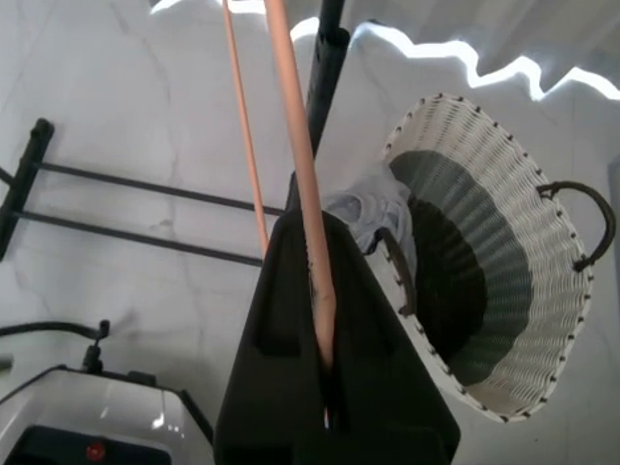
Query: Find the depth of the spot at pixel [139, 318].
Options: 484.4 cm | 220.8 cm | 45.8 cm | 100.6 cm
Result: 100.6 cm
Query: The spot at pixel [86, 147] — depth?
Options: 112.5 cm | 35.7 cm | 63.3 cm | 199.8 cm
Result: 112.5 cm
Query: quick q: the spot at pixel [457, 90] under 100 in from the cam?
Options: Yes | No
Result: Yes
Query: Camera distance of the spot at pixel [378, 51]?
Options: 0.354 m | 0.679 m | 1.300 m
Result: 1.300 m
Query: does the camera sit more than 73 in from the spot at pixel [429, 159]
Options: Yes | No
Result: No
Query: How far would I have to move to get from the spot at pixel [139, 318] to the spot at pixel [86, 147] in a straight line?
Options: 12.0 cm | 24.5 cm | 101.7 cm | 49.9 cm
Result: 49.9 cm
